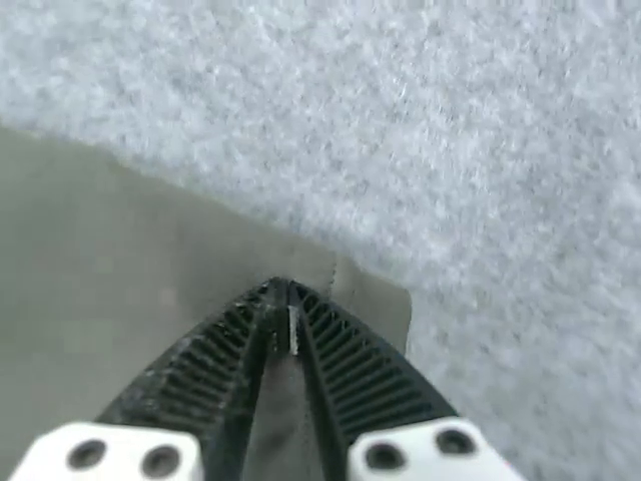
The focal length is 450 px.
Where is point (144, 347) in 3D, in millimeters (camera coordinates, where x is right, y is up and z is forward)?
(-51, -34, 136)

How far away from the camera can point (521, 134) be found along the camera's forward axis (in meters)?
0.157

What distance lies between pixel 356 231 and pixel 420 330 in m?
0.040

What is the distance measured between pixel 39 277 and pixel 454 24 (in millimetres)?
152

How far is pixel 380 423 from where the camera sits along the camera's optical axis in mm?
84

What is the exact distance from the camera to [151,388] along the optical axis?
8.9 cm

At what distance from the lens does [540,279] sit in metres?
0.160

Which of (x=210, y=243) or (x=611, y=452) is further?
(x=611, y=452)

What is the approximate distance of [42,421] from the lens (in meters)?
0.133

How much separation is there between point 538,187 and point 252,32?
109 mm

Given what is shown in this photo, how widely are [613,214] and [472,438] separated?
12.5cm

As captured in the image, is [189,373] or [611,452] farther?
[611,452]

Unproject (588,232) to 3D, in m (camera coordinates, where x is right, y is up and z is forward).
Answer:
(0.097, 0.000, 0.162)

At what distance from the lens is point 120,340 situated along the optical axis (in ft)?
0.445

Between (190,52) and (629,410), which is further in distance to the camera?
(629,410)

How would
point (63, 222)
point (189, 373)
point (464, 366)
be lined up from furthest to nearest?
1. point (464, 366)
2. point (63, 222)
3. point (189, 373)

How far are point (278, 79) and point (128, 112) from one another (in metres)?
0.047

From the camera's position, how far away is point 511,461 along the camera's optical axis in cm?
16.1

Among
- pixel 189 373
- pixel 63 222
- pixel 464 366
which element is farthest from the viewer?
pixel 464 366

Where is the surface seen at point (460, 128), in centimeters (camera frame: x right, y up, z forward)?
(4.9, 3.5, 15.4)

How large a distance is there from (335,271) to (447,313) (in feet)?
0.143

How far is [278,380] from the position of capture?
5.37 inches

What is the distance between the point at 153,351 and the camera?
0.448 feet
